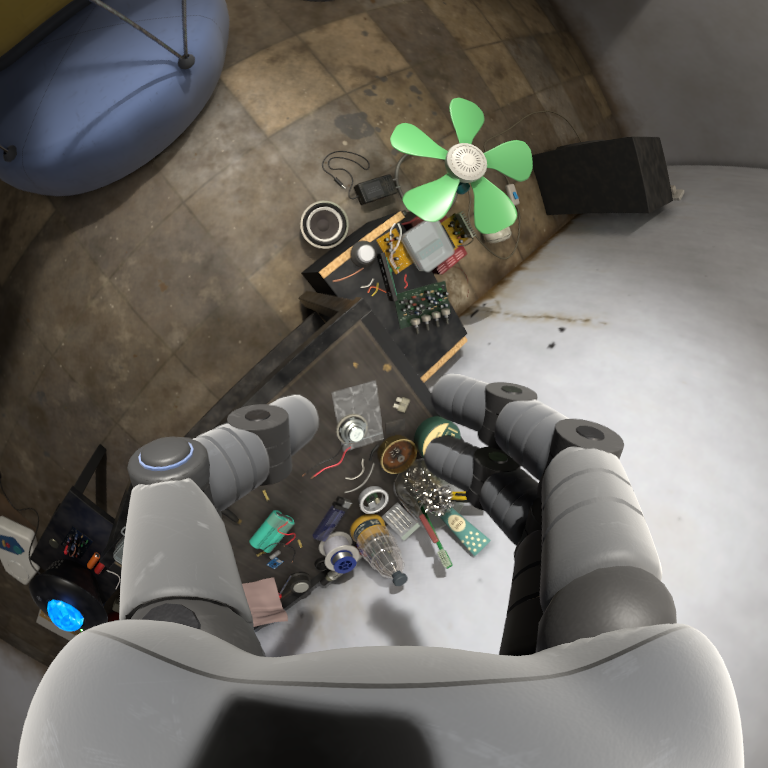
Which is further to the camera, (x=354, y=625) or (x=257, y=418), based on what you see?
(x=354, y=625)

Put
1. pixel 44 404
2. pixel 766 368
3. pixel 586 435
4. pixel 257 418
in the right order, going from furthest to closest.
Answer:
pixel 44 404 > pixel 766 368 > pixel 257 418 > pixel 586 435

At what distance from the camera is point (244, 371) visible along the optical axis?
67.4cm

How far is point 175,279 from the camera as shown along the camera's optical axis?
55.6 cm

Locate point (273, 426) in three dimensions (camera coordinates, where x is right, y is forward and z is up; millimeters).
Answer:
(-39, 115, -15)

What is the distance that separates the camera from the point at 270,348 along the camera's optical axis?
684mm

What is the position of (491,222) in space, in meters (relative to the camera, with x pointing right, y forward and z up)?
(0.178, 0.498, 0.268)

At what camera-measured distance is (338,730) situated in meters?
0.017

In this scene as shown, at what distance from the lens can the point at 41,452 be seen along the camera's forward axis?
1.611 ft

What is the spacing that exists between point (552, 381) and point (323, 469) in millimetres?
401

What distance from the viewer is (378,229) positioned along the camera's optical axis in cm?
54.3

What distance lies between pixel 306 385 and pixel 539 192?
37.16 inches

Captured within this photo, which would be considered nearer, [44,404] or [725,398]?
[725,398]

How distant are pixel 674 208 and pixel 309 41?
108.6 centimetres

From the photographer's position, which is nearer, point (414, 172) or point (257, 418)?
point (257, 418)

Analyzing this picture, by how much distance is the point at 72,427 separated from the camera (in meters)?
0.523

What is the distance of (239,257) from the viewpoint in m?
0.599

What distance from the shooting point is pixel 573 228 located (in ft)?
2.898

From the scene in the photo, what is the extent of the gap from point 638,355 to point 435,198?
1.366ft

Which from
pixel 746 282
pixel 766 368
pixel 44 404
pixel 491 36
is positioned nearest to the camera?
pixel 766 368

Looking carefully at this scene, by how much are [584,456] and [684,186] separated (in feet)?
4.484

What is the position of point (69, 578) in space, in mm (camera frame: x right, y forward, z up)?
(-581, 353, -359)

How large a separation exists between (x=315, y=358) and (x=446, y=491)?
0.252 meters
